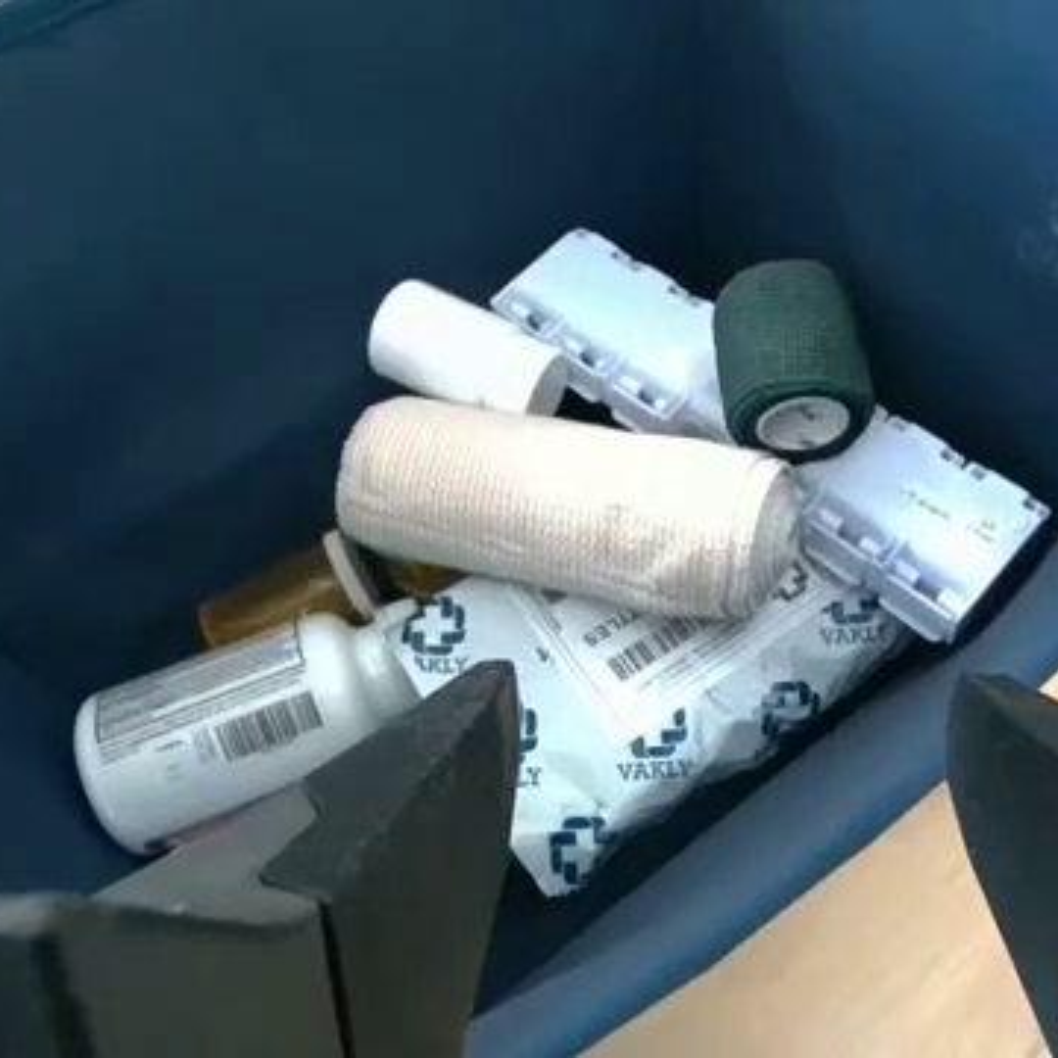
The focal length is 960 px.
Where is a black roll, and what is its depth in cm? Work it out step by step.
Pixel: (792, 354)
Opposite edges: (777, 263), (808, 461)
Apparent span = sqrt((808 - 777)^2 + (461 - 263)^2) = 200 px
True span: about 6.9 cm
Depth = focal length * true span / apparent span = 960 * 6.9 / 200 = 33.1 cm
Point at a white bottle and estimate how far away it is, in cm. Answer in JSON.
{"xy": [242, 721], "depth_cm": 35.5}
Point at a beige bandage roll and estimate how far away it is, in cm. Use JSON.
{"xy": [565, 506], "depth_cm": 31.1}
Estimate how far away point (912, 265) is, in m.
0.336
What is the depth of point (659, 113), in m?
0.391
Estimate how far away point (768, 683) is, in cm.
32.3
